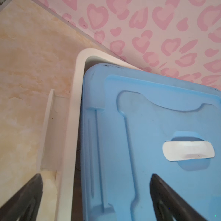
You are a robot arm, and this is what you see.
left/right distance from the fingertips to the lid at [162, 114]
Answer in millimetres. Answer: Right 107 millimetres.
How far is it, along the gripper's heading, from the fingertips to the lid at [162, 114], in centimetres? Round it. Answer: 11 centimetres.
